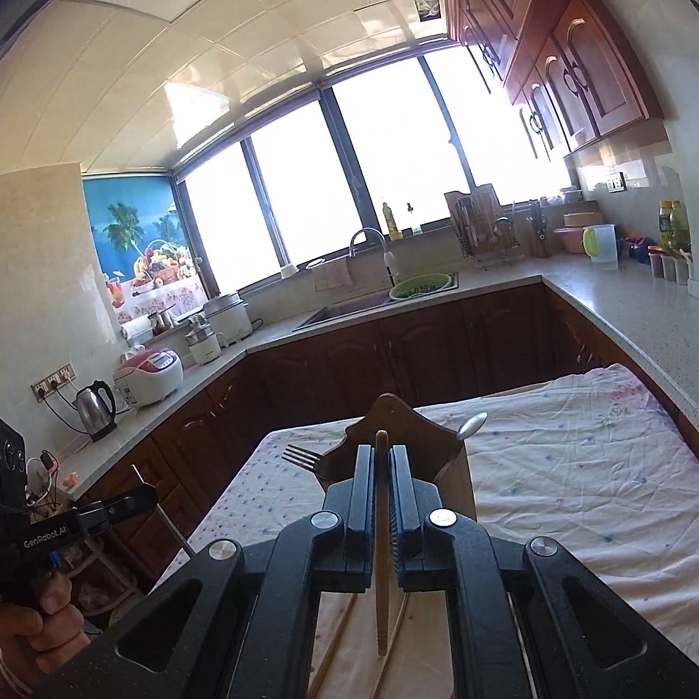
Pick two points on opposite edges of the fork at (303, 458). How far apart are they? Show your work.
Real span ≈ 3.9 cm
Endpoints: (284, 450), (318, 464)
Span in the image = sqrt((318 - 284)^2 + (464 - 450)^2) = 37 px
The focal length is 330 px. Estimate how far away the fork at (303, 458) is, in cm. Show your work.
Depth = focal length * real span / span in the image = 330 * 3.9 / 37 = 34.8 cm
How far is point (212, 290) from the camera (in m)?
2.282
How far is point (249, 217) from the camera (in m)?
2.043
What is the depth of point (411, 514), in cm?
8.1
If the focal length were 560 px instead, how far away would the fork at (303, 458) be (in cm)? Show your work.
Depth = focal length * real span / span in the image = 560 * 3.9 / 37 = 59.0 cm
